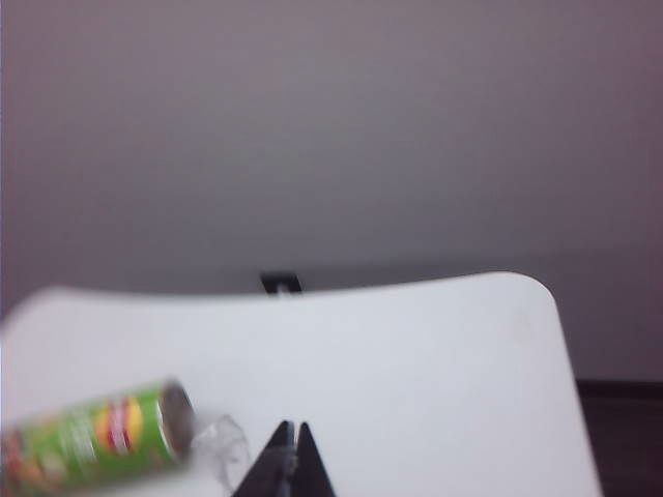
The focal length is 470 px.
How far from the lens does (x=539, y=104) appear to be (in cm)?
68.6

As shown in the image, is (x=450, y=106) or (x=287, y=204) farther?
(x=287, y=204)

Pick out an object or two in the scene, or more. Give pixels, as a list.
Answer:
- transparent container (220,448)

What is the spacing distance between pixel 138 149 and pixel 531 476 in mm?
836

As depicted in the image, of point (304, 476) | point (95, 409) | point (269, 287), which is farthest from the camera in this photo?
point (269, 287)

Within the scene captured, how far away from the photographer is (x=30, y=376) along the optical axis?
1.897 ft

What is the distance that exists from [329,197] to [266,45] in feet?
0.935

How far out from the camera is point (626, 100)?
2.159 feet

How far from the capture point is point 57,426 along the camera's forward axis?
1.388 ft

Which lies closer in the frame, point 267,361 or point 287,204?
point 267,361

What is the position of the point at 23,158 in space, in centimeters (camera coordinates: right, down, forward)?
(-65.0, -18.2, 97.9)

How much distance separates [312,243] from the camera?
969mm

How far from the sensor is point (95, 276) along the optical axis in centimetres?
120.4

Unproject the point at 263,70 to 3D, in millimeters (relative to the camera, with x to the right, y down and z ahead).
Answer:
(-116, -276, 739)

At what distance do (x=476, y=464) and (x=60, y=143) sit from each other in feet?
3.071

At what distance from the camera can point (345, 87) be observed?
2.397ft

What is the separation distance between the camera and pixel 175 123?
2.760 ft

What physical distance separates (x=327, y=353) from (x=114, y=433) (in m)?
0.212
